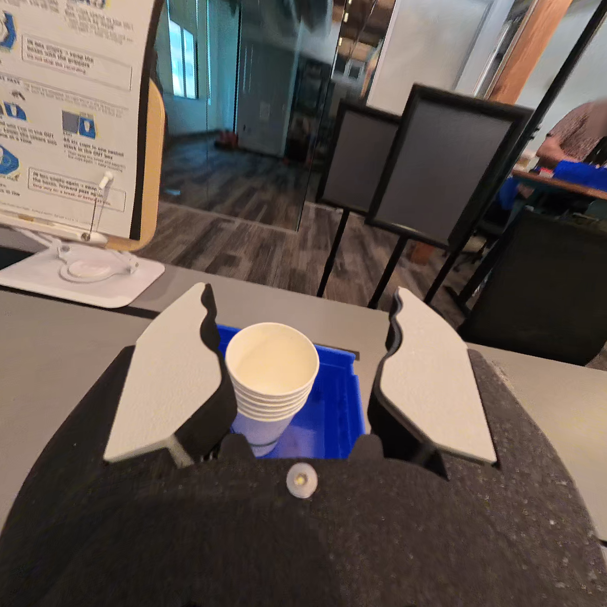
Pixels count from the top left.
Is the white stand at (82, 276) nearer the camera than the surface at (275, 235), or is it the reverse?
Pretty sure it's the white stand at (82, 276).
Along the viewing direction, how far away is the bin at (331, 417)?
33.9 centimeters.
The surface at (503, 211) or the surface at (440, 220): which one is farther away from the camera?
I'd go with the surface at (503, 211).
In this picture, how far from the camera is the surface at (416, 344)?
Maybe 8.7 centimeters.
Estimate the camera's range to the surface at (367, 251).
It's roughly 289.1 centimeters from the lens.
I wonder if the surface at (89, 106) is further away from the camera than the surface at (216, 73). True or false?
false
